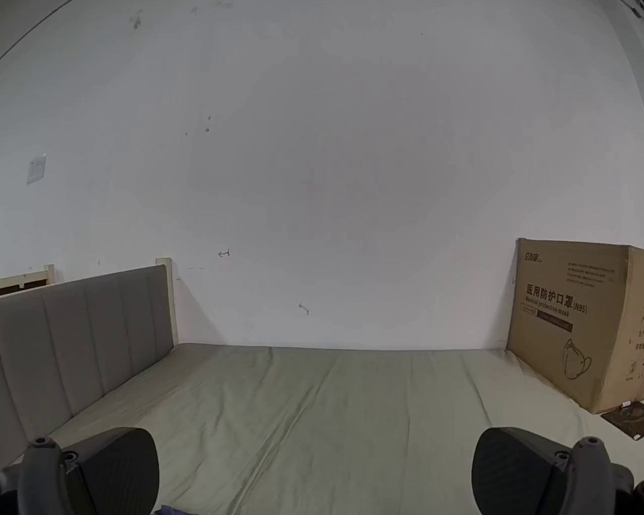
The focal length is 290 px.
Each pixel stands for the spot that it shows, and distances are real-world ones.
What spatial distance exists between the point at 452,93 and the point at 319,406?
1.309 meters

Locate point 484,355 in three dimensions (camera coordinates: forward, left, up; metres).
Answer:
(1.019, -0.680, -0.387)

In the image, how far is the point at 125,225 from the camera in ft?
3.781

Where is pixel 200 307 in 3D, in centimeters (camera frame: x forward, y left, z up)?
(115.6, 52.5, -20.7)

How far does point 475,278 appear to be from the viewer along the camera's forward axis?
1.102 meters

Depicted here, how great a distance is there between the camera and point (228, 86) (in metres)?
1.103

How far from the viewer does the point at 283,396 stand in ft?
2.388

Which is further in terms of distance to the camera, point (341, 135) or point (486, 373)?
point (341, 135)

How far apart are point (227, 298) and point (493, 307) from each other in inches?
45.50

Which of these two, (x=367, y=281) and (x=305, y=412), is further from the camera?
(x=367, y=281)

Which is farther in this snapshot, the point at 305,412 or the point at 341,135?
the point at 341,135

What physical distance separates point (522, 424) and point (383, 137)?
1.090m

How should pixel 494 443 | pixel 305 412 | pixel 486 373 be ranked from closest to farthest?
pixel 494 443 → pixel 305 412 → pixel 486 373

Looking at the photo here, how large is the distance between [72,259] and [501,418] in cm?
197.8

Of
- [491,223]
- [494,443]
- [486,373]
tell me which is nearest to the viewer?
[494,443]

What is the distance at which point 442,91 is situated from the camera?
105.6 cm

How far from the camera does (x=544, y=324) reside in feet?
2.794

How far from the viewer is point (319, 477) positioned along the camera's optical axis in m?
0.422

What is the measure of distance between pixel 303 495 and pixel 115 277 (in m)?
0.840

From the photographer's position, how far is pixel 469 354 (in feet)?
3.406

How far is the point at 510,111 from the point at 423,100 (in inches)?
17.05

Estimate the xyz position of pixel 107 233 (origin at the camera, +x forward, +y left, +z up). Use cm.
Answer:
(115.8, 104.7, 15.7)

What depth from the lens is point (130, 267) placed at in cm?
116.1
